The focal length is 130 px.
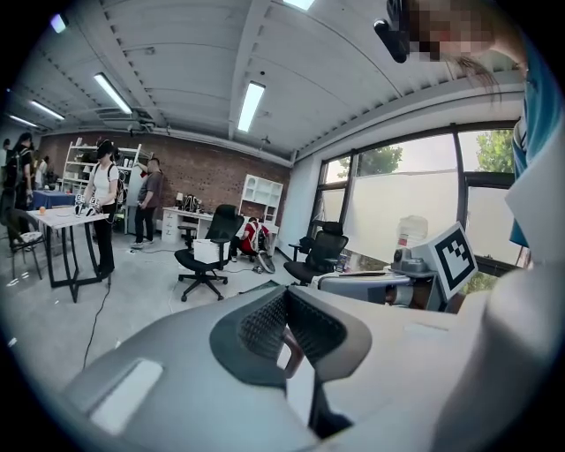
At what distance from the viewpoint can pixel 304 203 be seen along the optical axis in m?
3.008

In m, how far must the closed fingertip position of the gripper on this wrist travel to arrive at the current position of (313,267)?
1.802

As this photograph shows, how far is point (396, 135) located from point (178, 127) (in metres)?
4.601

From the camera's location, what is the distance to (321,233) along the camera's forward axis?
2008mm

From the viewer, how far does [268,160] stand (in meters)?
3.494

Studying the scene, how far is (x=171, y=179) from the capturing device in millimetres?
2574

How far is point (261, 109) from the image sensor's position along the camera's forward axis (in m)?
1.895

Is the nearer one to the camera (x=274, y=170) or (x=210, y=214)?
(x=210, y=214)

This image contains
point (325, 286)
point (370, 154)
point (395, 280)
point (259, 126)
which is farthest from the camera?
point (259, 126)

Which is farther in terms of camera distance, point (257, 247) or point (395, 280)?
point (257, 247)

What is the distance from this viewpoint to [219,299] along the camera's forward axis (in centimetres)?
127.5

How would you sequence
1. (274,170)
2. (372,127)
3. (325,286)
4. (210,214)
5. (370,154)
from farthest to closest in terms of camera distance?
(274,170)
(210,214)
(370,154)
(372,127)
(325,286)

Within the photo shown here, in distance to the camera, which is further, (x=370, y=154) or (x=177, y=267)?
(x=370, y=154)

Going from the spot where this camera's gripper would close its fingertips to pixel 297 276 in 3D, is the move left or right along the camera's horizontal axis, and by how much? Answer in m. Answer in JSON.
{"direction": "right", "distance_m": 0.145}

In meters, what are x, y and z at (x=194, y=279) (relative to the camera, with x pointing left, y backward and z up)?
(1.096, -1.377, -0.689)

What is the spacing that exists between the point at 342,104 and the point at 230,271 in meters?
3.088

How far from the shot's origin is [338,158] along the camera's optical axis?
2582 millimetres

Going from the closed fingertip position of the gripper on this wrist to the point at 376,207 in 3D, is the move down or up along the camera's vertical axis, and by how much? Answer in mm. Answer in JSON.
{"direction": "up", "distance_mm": 284}

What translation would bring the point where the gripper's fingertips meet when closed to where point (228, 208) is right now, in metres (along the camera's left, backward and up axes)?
(0.727, -1.513, 0.237)

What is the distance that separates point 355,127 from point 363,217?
4.763 ft

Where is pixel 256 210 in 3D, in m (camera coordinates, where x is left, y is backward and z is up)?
(0.727, -3.400, 0.327)

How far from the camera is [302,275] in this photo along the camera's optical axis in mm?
1433

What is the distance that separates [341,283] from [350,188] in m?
2.441

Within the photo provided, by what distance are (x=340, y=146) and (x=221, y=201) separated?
2977mm

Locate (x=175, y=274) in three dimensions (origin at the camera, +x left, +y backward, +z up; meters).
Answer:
(1.488, -1.452, -0.697)

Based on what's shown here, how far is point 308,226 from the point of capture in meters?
3.127

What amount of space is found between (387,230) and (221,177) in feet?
11.863
